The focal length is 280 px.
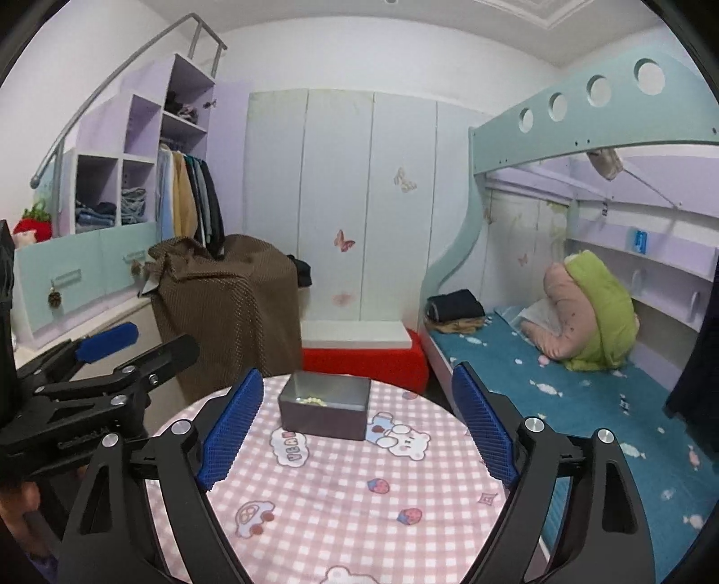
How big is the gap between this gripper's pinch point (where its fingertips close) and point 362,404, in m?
0.41

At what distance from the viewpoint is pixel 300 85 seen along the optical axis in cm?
135.7

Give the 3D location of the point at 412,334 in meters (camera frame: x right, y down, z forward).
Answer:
(0.378, 0.226, 1.778)

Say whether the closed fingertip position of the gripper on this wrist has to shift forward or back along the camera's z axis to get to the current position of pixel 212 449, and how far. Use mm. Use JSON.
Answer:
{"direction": "back", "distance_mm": 56}

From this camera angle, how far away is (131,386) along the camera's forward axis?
8.6 centimetres

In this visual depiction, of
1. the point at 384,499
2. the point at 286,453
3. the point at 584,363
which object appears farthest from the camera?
the point at 584,363

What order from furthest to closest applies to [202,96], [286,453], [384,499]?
1. [202,96]
2. [286,453]
3. [384,499]

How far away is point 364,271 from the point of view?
1723 mm

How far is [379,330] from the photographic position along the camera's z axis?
5.437 feet

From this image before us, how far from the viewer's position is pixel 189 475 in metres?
0.06

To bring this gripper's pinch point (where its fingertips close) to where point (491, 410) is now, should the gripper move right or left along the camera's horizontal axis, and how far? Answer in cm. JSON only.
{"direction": "right", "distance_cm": 4.9}

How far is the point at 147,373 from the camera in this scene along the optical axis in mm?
99

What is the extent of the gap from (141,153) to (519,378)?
2.03m

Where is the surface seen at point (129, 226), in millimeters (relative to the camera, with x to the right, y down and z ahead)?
(-902, -293, 817)

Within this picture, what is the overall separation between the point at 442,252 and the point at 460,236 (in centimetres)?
15.8

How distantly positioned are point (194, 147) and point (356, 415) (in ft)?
5.84

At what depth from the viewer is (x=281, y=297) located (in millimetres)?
1168

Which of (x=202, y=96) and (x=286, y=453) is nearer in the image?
(x=286, y=453)

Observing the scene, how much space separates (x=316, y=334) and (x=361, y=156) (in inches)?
42.88

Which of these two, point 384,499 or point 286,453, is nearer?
point 384,499

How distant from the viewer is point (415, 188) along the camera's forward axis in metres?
1.57

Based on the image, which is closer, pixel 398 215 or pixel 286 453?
pixel 286 453

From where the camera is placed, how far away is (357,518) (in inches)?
10.78

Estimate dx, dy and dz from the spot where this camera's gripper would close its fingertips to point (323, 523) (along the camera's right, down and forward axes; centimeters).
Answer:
(-4.0, 24.6, 13.6)

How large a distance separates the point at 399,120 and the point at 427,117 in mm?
186

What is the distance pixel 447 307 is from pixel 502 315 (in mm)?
530

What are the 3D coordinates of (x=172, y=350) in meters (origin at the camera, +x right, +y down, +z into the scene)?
(-0.095, 0.027, 0.121)
